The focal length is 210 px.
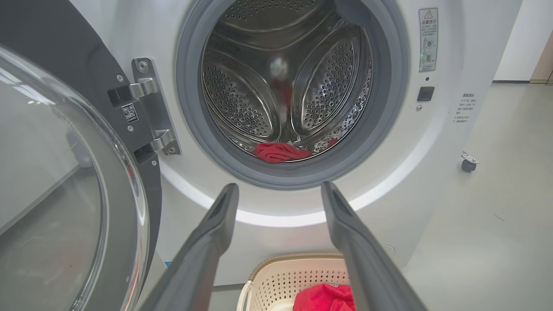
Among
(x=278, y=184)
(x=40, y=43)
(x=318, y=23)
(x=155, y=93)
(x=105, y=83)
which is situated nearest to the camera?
(x=40, y=43)

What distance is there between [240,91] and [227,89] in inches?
1.45

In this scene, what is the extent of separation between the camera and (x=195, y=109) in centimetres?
29.2

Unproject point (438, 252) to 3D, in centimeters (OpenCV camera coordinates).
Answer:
(43.8, 27.8, 56.0)

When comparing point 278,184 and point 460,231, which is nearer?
point 278,184

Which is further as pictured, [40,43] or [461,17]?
[461,17]

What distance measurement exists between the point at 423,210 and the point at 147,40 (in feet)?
1.671

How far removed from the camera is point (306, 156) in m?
0.405

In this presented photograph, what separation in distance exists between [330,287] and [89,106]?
46.2 cm

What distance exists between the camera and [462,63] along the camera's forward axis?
0.874 ft

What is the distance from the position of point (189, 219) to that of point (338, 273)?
30.6 centimetres

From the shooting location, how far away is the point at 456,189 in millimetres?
792

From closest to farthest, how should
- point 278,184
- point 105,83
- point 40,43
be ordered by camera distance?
point 40,43
point 105,83
point 278,184

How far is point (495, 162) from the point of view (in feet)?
3.107

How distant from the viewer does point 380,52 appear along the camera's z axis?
0.282 meters

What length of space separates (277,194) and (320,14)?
0.405m

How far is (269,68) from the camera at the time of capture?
0.584m

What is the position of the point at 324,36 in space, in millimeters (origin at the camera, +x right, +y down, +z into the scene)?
(118, -273, 516)

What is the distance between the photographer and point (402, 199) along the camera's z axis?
37.2 cm

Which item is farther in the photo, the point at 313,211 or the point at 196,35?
the point at 313,211

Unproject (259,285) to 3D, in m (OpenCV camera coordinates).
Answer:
(-0.031, 0.259, 0.401)

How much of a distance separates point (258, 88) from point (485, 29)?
0.469m

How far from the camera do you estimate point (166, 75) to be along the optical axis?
10.64 inches
